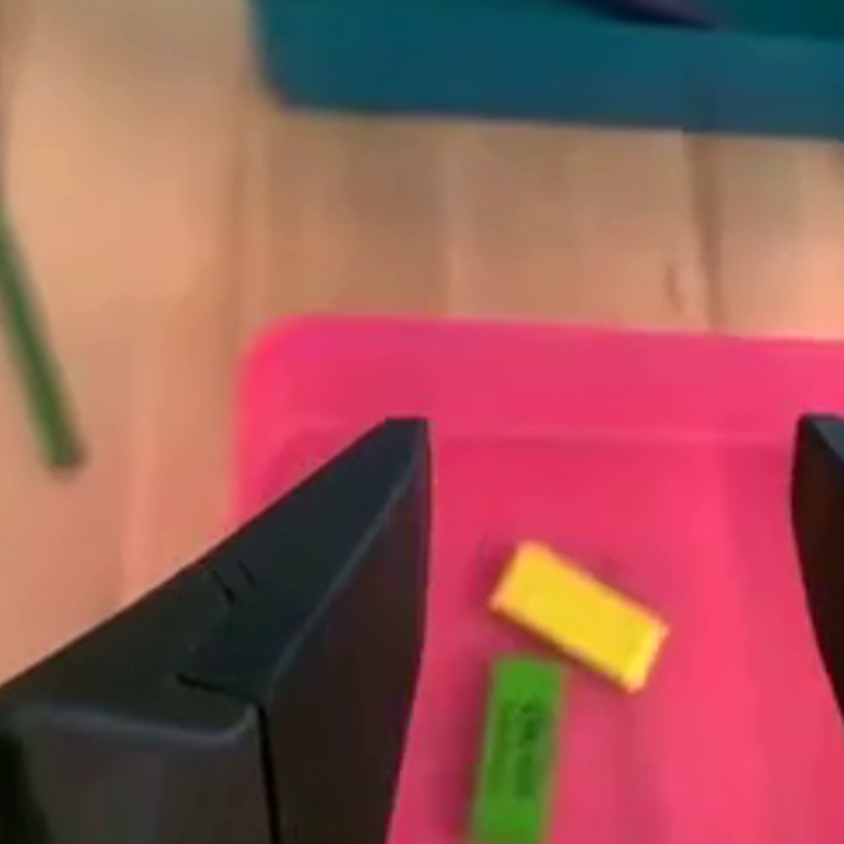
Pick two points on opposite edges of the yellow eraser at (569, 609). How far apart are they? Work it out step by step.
Physical span ≈ 5.0 cm
Edges: (504, 571), (656, 659)
Span in the image = √((656 - 504)² + (659 - 571)²) = 176 px
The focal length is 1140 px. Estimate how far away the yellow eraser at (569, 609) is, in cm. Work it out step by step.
Distance from the camera = focal length · physical span / span in the image = 1140 · 5.0 / 176 = 32.4 cm
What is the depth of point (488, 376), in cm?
31.6
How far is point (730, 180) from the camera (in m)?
0.41
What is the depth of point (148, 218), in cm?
34.9
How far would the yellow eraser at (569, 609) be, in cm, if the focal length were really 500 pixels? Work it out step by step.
Distance from the camera = focal length · physical span / span in the image = 500 · 5.0 / 176 = 14.2 cm
